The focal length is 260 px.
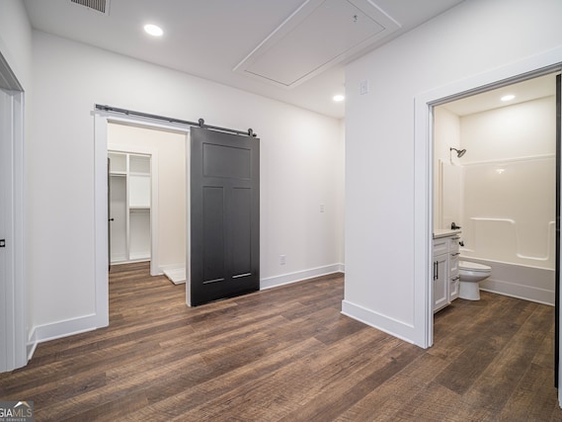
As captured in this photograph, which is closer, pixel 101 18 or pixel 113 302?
pixel 101 18

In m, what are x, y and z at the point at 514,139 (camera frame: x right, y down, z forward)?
(3.27, -1.00, 3.63)

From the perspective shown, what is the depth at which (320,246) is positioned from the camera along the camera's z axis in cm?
437

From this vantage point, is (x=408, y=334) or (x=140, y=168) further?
(x=140, y=168)

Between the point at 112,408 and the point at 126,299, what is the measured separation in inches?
77.3

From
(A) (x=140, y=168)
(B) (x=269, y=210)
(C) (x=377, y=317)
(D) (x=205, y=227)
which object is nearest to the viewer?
(C) (x=377, y=317)

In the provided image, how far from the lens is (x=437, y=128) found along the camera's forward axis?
3.72m

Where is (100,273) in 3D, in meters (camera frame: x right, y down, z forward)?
(-1.74, 0.60, 2.58)

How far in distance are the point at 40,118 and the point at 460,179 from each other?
17.2ft

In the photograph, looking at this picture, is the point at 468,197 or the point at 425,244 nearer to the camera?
the point at 425,244

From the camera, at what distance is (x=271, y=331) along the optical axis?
249cm

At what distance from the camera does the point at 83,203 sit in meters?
2.50

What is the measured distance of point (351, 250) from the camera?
111 inches

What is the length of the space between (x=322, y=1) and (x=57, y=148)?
8.31ft

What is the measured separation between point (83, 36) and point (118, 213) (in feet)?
12.4

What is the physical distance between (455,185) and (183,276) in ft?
14.7

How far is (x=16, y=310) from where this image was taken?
1889mm

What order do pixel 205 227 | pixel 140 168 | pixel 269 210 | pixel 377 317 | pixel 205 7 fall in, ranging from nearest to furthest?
1. pixel 205 7
2. pixel 377 317
3. pixel 205 227
4. pixel 269 210
5. pixel 140 168

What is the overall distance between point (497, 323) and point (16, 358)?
162 inches

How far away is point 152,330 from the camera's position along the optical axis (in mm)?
2519

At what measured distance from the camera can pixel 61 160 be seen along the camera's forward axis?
241 cm

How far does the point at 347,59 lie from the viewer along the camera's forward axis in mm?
2713

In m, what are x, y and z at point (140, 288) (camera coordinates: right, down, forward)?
(-1.98, 1.09, 3.76)
